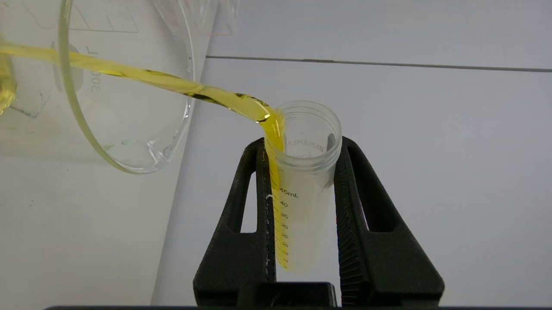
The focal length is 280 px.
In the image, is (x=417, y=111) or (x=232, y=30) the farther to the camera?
(x=232, y=30)

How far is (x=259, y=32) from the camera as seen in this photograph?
0.449m

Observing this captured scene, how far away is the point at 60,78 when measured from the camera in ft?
0.603

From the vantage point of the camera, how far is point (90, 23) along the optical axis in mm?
206

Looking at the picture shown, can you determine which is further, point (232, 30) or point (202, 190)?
point (232, 30)

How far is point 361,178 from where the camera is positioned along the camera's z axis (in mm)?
90

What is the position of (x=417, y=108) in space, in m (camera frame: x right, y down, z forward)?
(0.195, -0.071, 0.390)

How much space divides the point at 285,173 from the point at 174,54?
306mm

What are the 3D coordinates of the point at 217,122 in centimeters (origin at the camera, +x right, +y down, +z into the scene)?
(-8.7, -5.3, 40.5)

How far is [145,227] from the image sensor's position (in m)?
0.301

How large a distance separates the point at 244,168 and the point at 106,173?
0.635 feet

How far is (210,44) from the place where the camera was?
0.448 m

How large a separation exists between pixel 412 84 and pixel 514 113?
0.137m

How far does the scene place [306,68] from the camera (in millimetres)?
423

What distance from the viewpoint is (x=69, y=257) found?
0.665 feet

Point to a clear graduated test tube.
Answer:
(301, 180)

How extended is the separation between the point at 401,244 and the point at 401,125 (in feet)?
1.164

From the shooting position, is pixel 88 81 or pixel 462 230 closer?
pixel 88 81
